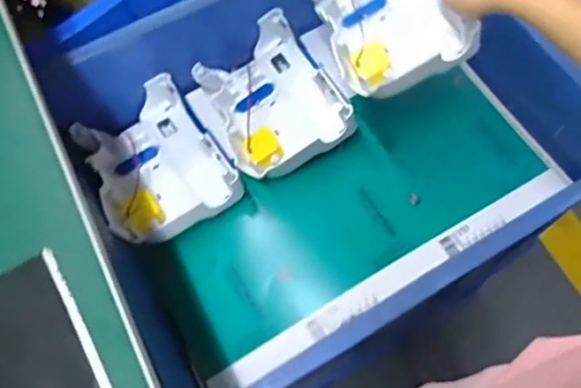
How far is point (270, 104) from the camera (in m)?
0.610
